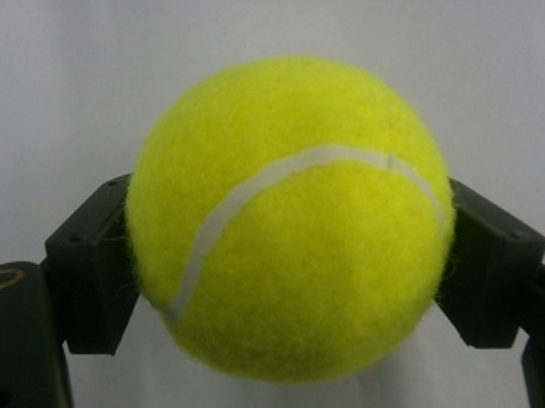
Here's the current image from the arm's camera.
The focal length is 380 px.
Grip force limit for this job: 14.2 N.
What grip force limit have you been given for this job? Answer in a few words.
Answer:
14.2 N
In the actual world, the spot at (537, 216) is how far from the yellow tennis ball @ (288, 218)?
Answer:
0.103m
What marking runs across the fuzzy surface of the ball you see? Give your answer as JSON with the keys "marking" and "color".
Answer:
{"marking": "curved line", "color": "white"}
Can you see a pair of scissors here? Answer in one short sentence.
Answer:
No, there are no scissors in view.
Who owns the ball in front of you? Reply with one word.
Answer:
Unknown
